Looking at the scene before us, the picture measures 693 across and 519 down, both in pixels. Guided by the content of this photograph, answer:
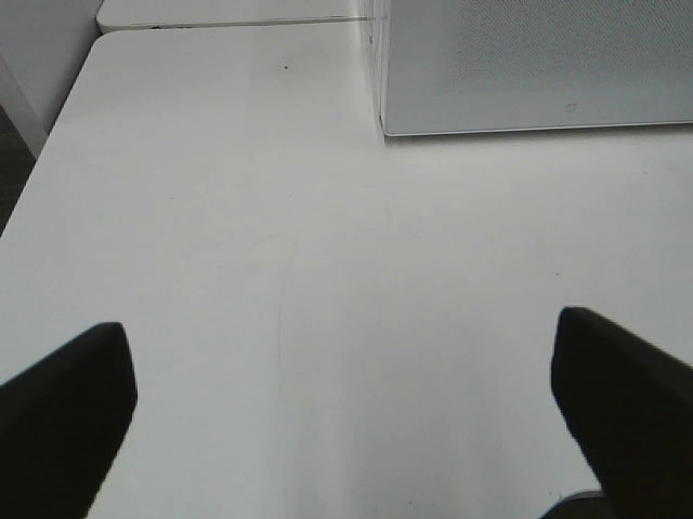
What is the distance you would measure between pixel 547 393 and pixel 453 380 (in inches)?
2.56

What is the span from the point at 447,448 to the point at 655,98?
1.258 ft

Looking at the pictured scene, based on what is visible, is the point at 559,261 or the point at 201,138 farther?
the point at 201,138

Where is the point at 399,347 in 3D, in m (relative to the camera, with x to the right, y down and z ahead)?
(0.041, 0.085, 0.402)

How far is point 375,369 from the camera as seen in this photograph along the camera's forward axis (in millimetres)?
392

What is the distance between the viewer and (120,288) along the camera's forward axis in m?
0.442

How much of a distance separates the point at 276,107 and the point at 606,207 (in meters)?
0.348

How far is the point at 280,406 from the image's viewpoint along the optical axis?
376 mm

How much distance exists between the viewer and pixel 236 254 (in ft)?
1.514

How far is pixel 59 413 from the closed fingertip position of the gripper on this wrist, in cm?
5.6

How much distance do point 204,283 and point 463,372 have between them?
21.8cm

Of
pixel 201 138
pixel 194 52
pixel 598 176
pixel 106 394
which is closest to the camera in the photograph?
pixel 106 394

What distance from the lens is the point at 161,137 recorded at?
1.842 feet

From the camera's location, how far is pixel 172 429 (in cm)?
36.8

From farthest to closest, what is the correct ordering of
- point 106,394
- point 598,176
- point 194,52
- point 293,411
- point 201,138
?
1. point 194,52
2. point 201,138
3. point 598,176
4. point 293,411
5. point 106,394

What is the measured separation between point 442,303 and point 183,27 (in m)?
0.511

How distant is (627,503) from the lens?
9.7 centimetres

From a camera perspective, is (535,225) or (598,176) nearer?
(535,225)

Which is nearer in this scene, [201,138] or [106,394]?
[106,394]

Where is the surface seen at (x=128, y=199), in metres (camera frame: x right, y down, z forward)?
(-0.203, -0.034, 0.506)

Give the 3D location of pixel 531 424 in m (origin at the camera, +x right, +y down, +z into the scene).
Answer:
(0.126, 0.128, 0.365)

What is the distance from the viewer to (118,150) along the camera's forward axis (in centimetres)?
55.0

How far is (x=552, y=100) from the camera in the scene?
505 millimetres

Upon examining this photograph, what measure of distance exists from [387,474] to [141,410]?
175 millimetres

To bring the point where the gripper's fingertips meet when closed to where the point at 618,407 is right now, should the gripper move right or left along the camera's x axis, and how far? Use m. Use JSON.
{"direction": "right", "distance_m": 0.050}

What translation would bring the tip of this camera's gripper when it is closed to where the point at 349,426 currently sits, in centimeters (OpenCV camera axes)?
(0.3, 9.9, 24.6)

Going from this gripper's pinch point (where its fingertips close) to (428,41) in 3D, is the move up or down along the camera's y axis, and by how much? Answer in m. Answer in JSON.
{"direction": "up", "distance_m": 0.193}
